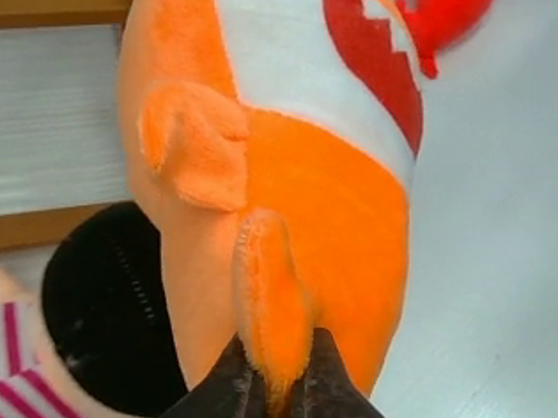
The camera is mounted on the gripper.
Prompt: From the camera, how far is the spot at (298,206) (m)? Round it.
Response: ~0.15 m.

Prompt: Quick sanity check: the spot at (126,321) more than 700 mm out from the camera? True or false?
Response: False.

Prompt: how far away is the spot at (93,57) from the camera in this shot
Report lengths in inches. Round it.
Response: ~19 in.

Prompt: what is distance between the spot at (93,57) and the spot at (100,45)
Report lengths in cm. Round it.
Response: ~1 cm.

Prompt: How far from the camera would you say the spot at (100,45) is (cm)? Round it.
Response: ~49 cm.

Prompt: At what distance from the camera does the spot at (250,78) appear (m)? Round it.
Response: ~0.17 m.

